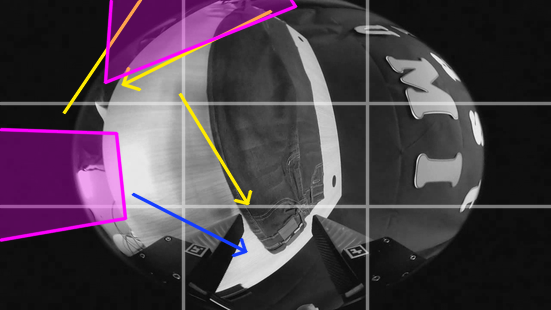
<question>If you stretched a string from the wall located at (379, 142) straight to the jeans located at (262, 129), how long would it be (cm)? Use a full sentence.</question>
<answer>The 3D distance between the wall located at (379, 142) and the jeans located at (262, 129) comes to 51 centimetres.</answer>
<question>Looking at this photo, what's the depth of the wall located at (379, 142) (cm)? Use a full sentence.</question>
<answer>Relative to the camera, the wall located at (379, 142) sits at a depth of 45 centimetres.</answer>
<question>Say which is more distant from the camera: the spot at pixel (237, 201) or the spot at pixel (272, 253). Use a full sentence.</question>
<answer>Of the spot at pixel (237, 201) and the spot at pixel (272, 253), the one farther from the camera is the spot at pixel (272, 253).</answer>
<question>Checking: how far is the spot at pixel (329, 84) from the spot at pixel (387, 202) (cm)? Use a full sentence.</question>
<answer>A straight line from the spot at pixel (329, 84) to the spot at pixel (387, 202) would be 68 centimetres long.</answer>
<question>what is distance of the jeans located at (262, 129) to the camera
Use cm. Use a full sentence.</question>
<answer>The jeans located at (262, 129) appear at a camera distance of 19 centimetres.</answer>
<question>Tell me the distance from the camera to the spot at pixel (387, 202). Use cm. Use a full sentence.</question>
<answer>Measured from the camera, the spot at pixel (387, 202) is 43 centimetres away.</answer>
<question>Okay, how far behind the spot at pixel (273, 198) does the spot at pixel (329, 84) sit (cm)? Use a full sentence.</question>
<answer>The depth of the spot at pixel (329, 84) exceeds that of the spot at pixel (273, 198) by 35 centimetres.</answer>
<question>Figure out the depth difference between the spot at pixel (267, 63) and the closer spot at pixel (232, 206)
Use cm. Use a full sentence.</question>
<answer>From the camera, the spot at pixel (267, 63) is more distant than the spot at pixel (232, 206) by 4 centimetres.</answer>
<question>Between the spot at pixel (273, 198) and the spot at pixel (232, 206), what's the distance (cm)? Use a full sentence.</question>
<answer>A straight line from the spot at pixel (273, 198) to the spot at pixel (232, 206) would be 6 centimetres long.</answer>
